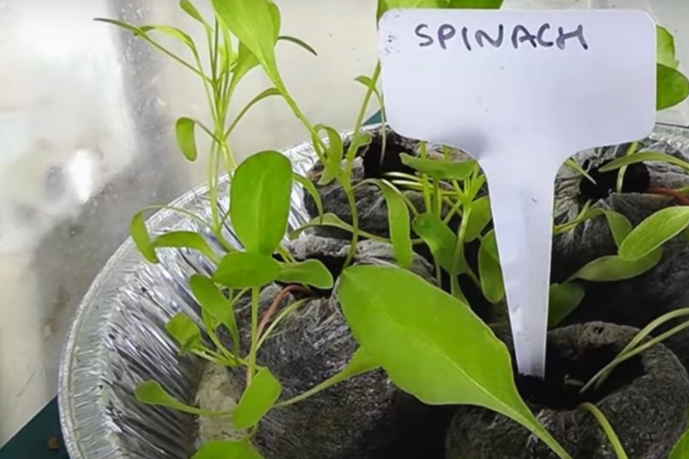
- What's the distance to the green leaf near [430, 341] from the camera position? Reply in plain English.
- The camera is 0.286m from the green leaf near [430, 341].
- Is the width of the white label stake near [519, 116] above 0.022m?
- yep
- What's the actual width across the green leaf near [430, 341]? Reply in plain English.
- I'd put it at 0.020m.
